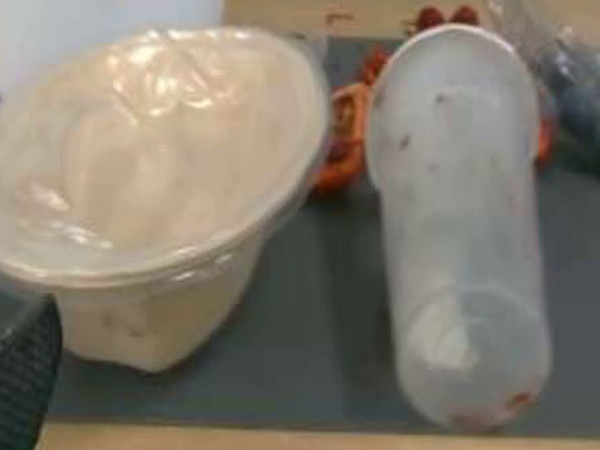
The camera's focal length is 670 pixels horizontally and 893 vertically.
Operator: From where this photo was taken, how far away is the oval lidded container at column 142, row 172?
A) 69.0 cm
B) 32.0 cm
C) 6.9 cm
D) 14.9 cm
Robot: B) 32.0 cm
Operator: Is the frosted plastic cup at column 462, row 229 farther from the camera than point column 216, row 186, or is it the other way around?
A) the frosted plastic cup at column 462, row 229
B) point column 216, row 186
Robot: B) point column 216, row 186
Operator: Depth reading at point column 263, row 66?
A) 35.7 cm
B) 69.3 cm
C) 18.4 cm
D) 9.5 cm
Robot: A) 35.7 cm
